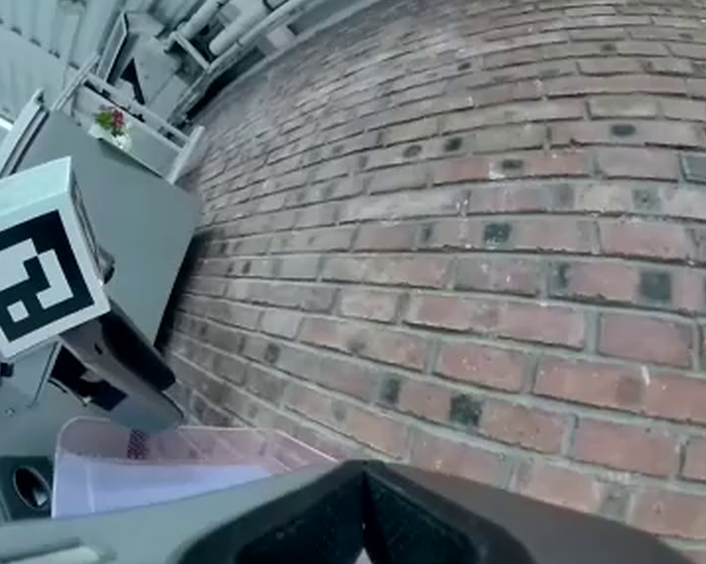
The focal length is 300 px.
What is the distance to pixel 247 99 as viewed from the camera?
1.304 meters

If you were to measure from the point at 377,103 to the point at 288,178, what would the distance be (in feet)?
0.928

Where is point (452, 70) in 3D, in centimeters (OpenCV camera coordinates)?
(20.9, -46.3, 56.6)

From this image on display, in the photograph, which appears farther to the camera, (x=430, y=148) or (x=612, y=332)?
(x=430, y=148)

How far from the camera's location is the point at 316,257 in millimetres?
569

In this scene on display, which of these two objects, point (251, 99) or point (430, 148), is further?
point (251, 99)

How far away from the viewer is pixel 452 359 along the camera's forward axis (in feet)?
1.156

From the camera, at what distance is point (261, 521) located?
0.059 m

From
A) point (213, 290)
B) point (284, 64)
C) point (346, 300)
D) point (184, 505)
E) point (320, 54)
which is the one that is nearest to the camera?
point (184, 505)

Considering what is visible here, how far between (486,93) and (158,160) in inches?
57.87

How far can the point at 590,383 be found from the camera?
0.833 ft

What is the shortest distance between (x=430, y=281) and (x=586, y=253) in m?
0.205

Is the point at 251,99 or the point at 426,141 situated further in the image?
the point at 251,99

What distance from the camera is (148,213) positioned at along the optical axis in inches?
28.12

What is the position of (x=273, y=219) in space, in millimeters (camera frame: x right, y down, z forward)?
(-193, -152, 713)

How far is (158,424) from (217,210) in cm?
89.4

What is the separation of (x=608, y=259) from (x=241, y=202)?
87.5cm

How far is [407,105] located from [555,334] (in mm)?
543

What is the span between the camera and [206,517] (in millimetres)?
57

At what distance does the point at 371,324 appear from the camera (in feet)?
1.449

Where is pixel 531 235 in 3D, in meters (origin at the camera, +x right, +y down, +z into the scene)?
(0.231, -0.064, 0.354)

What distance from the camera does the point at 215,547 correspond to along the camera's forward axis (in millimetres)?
47

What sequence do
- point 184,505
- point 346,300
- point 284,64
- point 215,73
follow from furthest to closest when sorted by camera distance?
point 215,73
point 284,64
point 346,300
point 184,505
